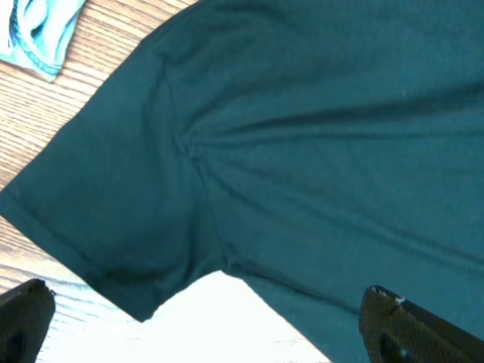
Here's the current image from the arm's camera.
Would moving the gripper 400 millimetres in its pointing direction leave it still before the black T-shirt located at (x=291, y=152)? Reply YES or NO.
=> NO.
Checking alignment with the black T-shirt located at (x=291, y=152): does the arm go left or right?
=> Right.
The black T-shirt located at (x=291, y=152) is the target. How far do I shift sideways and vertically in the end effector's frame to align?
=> Right 75 millimetres and down 31 millimetres.
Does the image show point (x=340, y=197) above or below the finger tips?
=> Above.
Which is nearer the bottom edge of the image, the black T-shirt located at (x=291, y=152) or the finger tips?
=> The finger tips.
